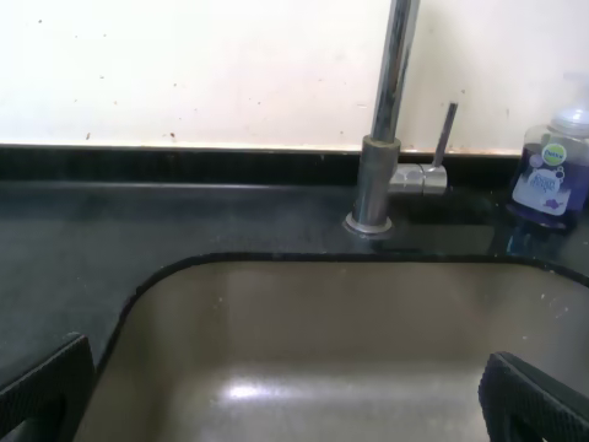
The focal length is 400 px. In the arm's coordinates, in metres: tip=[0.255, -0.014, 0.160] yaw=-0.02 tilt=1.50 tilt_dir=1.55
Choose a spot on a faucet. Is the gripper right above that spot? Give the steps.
Faucet: pixel (388, 117)
Spot straight below the gripper: below the picture
Offset right in the picture ≈ 0.087 m
Offset up in the picture ≈ 0.302 m
Picture right, in the arm's axes = (cos(yaw), sin(yaw)) = (cos(-0.02), sin(-0.02)) = (1.000, -0.020)
Picture up, in the arm's axes = (-sin(yaw), cos(yaw)) = (0.020, 1.000)
Move = offset right × picture right + offset up × picture up = 0.087 × (1.000, -0.020) + 0.302 × (0.020, 1.000) = (0.093, 0.300) m
Target = tip + move = (0.255, -0.014) + (0.093, 0.300) = (0.348, 0.286) m
Distance to move = √(0.093² + 0.300²) = 0.314 m
Lined up (within 0.02 m)? 0.314 ≥ 0.02, so no
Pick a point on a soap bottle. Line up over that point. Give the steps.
Soap bottle: pixel (560, 160)
Spot straight below the gripper: below the picture
Offset right in the picture ≈ 0.276 m
Offset up in the picture ≈ 0.325 m
Picture right, in the arm's axes = (cos(yaw), sin(yaw)) = (cos(-0.02), sin(-0.02)) = (1.000, -0.020)
Picture up, in the arm's axes = (-sin(yaw), cos(yaw)) = (0.020, 1.000)
Move = offset right × picture right + offset up × picture up = 0.276 × (1.000, -0.020) + 0.325 × (0.020, 1.000) = (0.283, 0.319) m
Target = tip + move = (0.255, -0.014) + (0.283, 0.319) = (0.538, 0.305) m
Distance to move = √(0.283² + 0.319²) = 0.426 m
Already lined up (within 0.02 m)? 0.426 ≥ 0.02, so no
